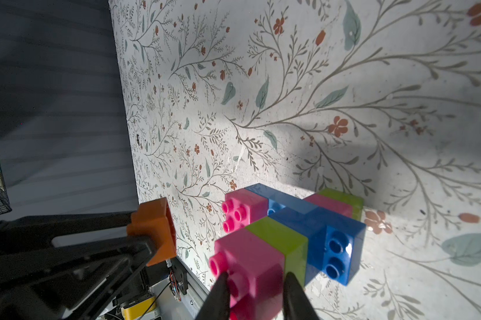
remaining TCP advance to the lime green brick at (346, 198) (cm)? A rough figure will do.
7 cm
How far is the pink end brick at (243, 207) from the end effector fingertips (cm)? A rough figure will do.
6 cm
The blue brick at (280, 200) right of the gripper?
yes
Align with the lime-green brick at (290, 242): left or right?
right
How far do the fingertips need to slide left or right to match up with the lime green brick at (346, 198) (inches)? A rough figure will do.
3 in to the right
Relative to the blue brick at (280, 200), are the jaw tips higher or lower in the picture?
lower
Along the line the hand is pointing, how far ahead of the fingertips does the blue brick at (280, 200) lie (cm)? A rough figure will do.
6 cm
